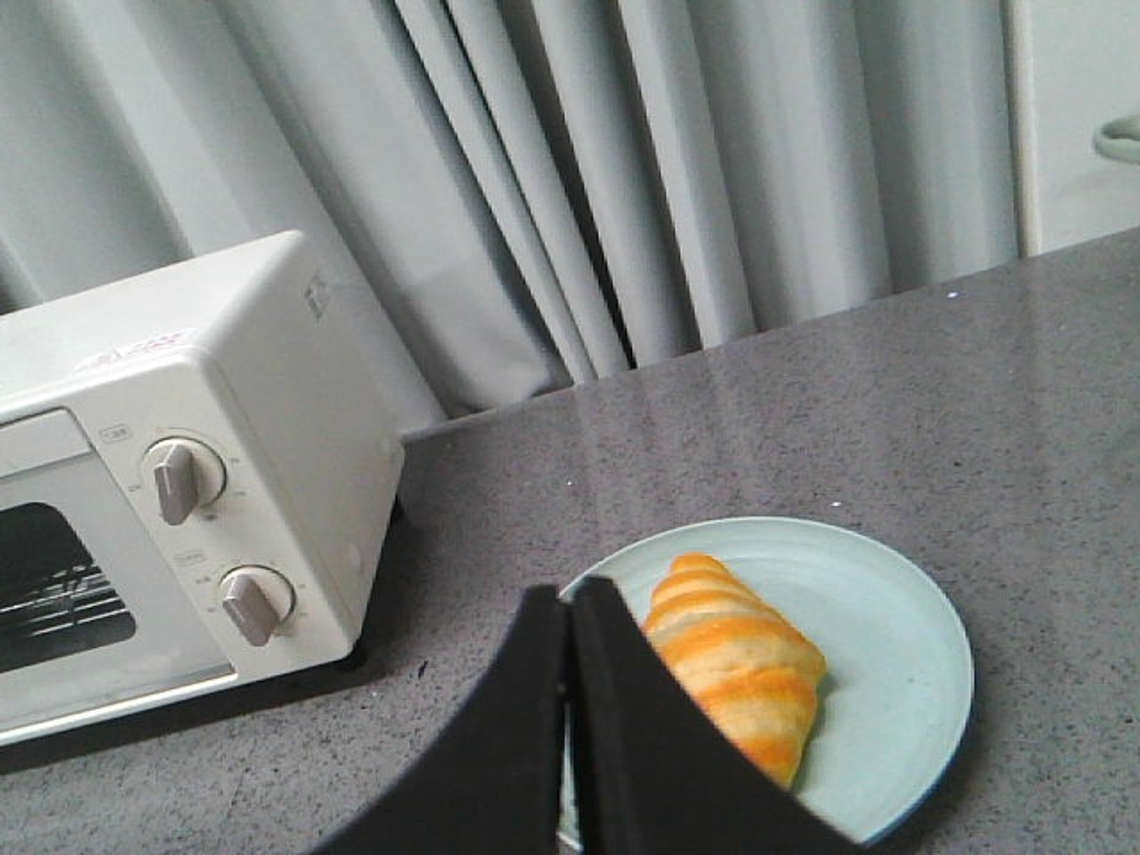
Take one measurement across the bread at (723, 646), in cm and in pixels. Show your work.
True size ≈ 9.3 cm
Endpoints: (658, 586), (809, 727)
Apparent size = √((809 − 658)² + (727 − 586)²) = 207 px
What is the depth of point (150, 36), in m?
0.59
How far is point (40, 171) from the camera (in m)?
0.66
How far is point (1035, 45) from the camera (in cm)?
62.2
